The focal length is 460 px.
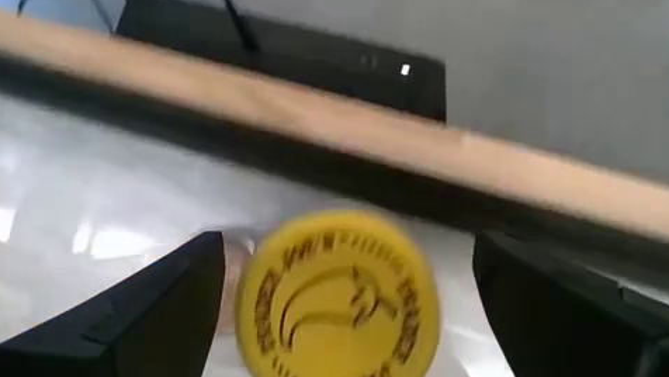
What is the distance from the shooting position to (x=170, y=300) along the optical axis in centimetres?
7.4

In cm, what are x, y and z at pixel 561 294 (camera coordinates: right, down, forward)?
(3.7, 1.7, 7.7)

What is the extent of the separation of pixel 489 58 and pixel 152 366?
1127 millimetres

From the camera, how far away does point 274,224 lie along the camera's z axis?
0.222 metres

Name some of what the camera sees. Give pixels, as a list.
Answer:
- yellow lid (336, 297)

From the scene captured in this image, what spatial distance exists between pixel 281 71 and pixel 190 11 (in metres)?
0.143

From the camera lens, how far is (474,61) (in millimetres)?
1077

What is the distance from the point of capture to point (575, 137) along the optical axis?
3.418 feet

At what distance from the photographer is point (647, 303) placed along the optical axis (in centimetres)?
7.2

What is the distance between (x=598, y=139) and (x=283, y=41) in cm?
80.8

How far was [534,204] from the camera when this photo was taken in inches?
8.03

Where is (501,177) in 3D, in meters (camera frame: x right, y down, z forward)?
(0.073, -0.005, 0.206)

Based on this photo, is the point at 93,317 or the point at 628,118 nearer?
the point at 93,317

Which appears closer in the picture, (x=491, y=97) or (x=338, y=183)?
(x=338, y=183)

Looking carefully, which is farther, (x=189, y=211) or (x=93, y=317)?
(x=189, y=211)

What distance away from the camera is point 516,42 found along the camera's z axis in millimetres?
1072

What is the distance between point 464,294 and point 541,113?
959 mm

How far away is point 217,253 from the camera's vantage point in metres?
0.097
